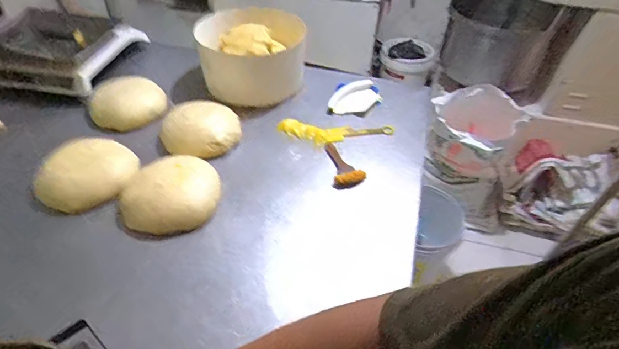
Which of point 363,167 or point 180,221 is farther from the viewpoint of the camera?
point 363,167

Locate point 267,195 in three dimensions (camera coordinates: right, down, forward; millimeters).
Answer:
(-87, 44, 806)

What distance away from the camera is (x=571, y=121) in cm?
160.3

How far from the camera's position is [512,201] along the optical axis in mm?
1684

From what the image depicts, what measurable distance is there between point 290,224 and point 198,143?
277 mm

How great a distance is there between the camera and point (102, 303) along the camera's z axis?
652 millimetres

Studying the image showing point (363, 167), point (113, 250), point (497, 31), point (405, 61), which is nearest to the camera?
point (113, 250)

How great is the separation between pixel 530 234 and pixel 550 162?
1.280 feet

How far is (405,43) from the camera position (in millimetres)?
2281

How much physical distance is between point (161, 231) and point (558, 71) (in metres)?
1.468

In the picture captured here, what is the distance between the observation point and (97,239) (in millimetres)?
714

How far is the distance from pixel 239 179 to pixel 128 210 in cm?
22.3

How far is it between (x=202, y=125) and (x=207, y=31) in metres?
0.294

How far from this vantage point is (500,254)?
1.711 meters

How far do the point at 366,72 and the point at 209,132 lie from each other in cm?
190.4

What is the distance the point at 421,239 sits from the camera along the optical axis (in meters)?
1.714

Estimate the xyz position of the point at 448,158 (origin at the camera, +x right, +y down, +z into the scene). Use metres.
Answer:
(0.586, -0.066, 1.641)

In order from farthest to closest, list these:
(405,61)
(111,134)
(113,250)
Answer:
(405,61), (111,134), (113,250)

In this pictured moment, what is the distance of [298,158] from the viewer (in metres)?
0.866

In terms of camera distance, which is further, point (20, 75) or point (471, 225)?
point (471, 225)

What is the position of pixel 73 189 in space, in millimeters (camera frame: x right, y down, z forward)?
(-458, 28, 757)

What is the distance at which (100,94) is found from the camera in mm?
978

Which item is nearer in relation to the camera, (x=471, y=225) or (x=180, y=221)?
(x=180, y=221)
